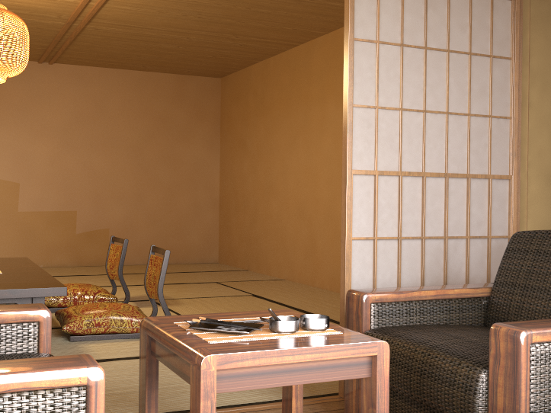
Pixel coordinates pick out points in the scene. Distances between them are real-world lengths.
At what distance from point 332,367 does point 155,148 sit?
7.21 meters

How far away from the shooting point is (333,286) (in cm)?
650

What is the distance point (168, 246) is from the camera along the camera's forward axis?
880 centimetres

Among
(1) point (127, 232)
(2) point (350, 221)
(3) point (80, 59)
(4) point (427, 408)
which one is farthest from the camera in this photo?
(1) point (127, 232)

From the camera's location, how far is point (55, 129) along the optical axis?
8114 millimetres

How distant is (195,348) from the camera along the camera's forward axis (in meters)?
1.68

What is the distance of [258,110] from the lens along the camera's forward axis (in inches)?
316

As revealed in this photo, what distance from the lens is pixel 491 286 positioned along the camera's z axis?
9.37 ft

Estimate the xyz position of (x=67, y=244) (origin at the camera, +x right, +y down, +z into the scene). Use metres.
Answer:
(-2.57, 0.47, 8.20)

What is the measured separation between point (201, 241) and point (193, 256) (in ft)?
0.77

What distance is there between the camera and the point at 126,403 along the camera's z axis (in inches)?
111

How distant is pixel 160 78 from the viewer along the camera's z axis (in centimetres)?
871

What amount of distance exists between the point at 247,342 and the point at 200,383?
202 mm

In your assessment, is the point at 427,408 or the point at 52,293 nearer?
the point at 427,408

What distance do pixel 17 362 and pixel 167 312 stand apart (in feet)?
9.37

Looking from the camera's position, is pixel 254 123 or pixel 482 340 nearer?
pixel 482 340

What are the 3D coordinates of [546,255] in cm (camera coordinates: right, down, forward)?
(102, 19, 263)

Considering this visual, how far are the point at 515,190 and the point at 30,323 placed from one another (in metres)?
2.44

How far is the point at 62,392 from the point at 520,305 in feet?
6.17

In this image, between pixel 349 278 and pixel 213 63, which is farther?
pixel 213 63

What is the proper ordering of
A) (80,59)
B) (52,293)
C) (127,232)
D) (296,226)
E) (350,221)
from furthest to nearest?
1. (127,232)
2. (80,59)
3. (296,226)
4. (52,293)
5. (350,221)

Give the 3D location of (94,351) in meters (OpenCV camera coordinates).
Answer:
(-1.02, 0.82, 3.75)

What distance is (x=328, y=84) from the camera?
6.62 m
